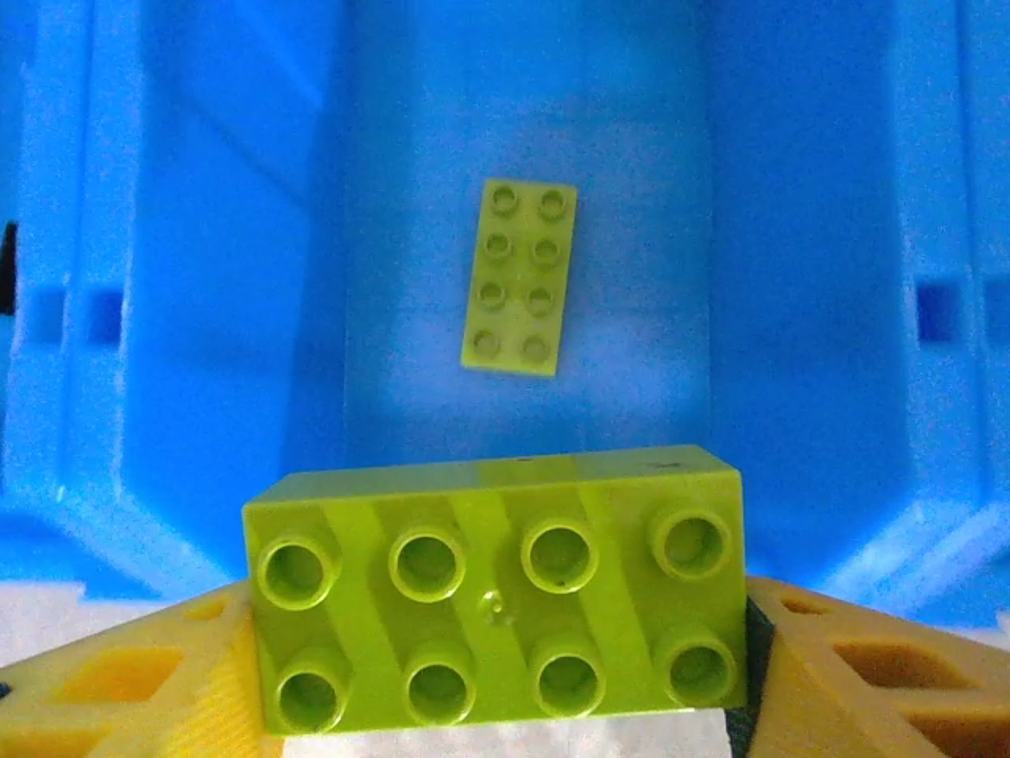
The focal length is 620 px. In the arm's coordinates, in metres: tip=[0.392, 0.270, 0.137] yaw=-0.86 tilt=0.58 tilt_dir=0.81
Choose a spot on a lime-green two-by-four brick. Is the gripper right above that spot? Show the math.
Lime-green two-by-four brick: at (499, 608)
Spot straight below the gripper: (507, 615)
Error right in the image ≈ 0.000 m
Error up in the image ≈ 0.006 m
Image right, in the arm's axes = (cos(yaw), sin(yaw)) = (cos(-0.86), sin(-0.86)) = (0.652, -0.758)
Image up, in the arm's axes = (-sin(yaw), cos(yaw)) = (0.758, 0.652)
Move = error right · image right + error up · image up = 0.000 · (0.652, -0.758) + 0.006 · (0.758, 0.652) = (0.005, 0.004) m
Target = tip + move = (0.392, 0.270) + (0.005, 0.004) = (0.397, 0.274) m
Length of the move = √(0.005² + 0.004²) = 0.006 m
Lined up (within 0.02 m)? 0.006 < 0.02, so yes
